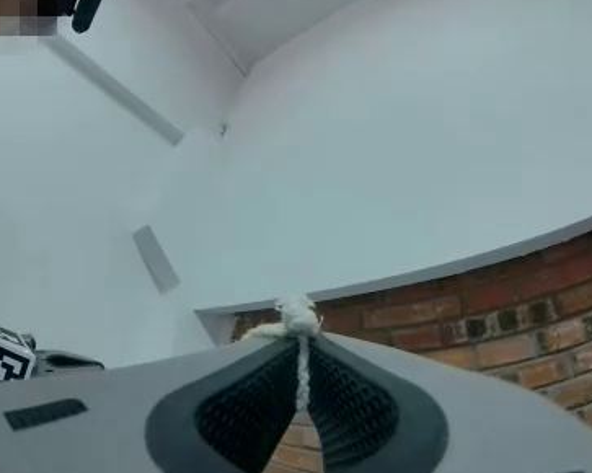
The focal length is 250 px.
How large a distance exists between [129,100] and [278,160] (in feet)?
2.388

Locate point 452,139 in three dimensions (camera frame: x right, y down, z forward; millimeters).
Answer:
(351, -214, 468)

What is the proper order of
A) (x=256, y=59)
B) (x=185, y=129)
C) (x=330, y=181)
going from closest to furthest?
(x=330, y=181) < (x=185, y=129) < (x=256, y=59)

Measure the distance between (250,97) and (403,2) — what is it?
93.6 cm

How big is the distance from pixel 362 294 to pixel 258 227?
35.5 centimetres

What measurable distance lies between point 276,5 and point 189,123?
1.017 metres

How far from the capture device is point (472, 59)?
1.650 feet

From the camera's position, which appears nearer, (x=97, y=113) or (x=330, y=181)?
(x=330, y=181)

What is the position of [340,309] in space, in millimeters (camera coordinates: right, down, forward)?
(117, 197, 650)

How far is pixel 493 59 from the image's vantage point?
46.1 cm

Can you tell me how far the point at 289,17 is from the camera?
4.177ft

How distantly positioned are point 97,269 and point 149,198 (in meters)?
0.351

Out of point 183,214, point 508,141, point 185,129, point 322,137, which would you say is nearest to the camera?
point 508,141

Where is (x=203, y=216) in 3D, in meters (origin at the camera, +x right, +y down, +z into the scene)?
(-0.359, -0.076, 0.922)

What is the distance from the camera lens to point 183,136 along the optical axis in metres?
1.014

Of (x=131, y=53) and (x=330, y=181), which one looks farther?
(x=131, y=53)

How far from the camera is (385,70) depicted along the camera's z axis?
68.9cm

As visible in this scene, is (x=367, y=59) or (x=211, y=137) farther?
(x=211, y=137)

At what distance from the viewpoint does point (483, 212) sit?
1.263 ft

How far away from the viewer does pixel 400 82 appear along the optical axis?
24.73 inches

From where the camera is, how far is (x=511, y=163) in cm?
37.4

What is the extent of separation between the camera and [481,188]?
0.399 metres

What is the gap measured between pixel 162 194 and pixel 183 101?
0.601 meters
